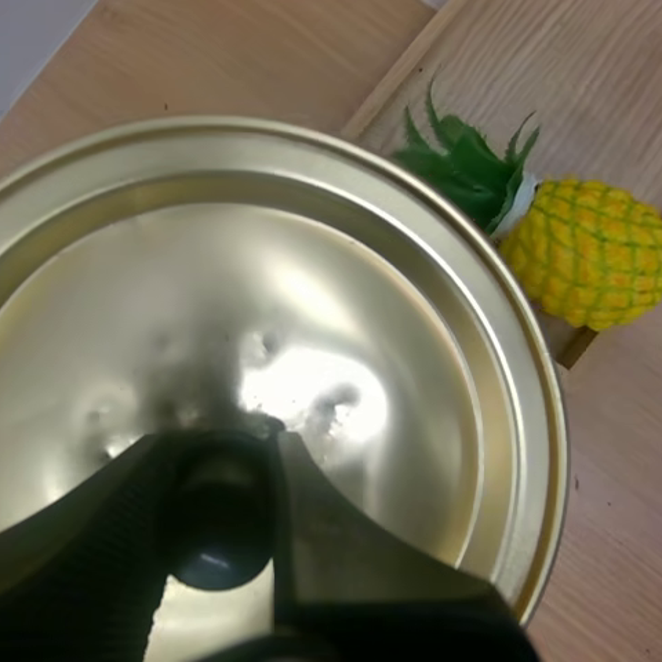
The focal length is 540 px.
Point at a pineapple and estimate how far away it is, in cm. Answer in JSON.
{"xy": [592, 251], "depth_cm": 20.9}
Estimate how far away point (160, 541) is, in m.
0.111
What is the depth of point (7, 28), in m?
0.276
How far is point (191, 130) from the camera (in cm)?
12.9
